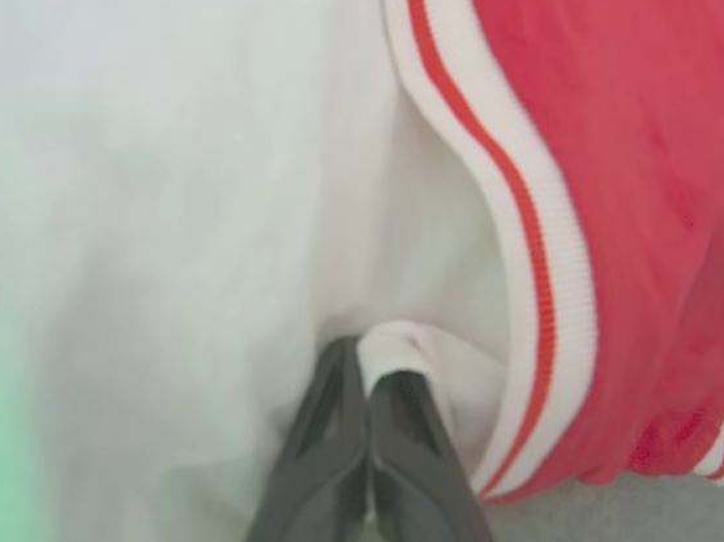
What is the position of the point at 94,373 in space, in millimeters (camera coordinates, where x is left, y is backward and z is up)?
(31, -75, -12)

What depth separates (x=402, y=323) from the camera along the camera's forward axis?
10.4 cm

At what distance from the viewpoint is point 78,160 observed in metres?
0.074

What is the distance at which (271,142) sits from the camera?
0.294 ft

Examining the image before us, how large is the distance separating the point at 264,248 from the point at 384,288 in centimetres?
2.4

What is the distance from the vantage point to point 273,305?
0.091 metres

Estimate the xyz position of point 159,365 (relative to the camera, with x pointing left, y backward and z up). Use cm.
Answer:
(2.5, -8.0, -1.2)

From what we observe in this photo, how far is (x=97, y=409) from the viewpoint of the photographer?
0.075m

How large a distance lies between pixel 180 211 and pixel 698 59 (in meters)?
0.136

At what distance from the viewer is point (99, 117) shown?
76 mm

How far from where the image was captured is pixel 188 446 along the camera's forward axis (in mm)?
82

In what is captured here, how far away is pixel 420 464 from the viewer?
76 millimetres

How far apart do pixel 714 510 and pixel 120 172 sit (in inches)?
8.18

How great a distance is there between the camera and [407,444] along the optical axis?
7.9 centimetres

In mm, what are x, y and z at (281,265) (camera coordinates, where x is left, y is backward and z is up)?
(11, -91, 1)
